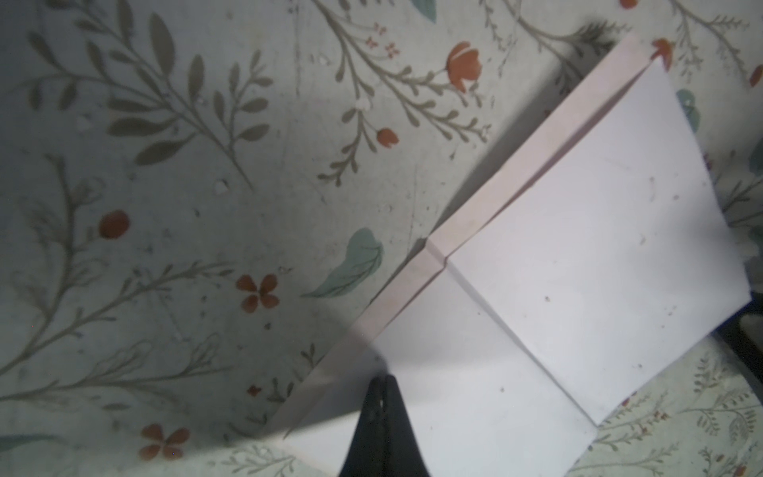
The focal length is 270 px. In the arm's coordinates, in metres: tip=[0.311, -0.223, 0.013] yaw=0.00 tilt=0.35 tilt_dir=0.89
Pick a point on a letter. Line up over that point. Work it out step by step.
Letter: at (578, 247)
Going straight down, the gripper lands at: (378, 389)
Gap right in the image ~ 0.074 m
Gap up in the image ~ 0.046 m
Image right, in the arm's axes = (cos(yaw), sin(yaw)) = (cos(0.00), sin(0.00)) = (1.000, 0.000)
Image up, in the arm's axes = (-sin(yaw), cos(yaw)) = (0.000, 1.000)
Move = gap right * image right + gap up * image up = 0.074 * (1.000, 0.000) + 0.046 * (0.000, 1.000) = (0.074, 0.046) m
Goal = tip + move = (0.311, -0.223) + (0.074, 0.046) = (0.385, -0.177) m
Distance to move = sqrt(0.074**2 + 0.046**2) = 0.087 m
Lined up already (within 0.02 m)? 0.087 >= 0.02, so no
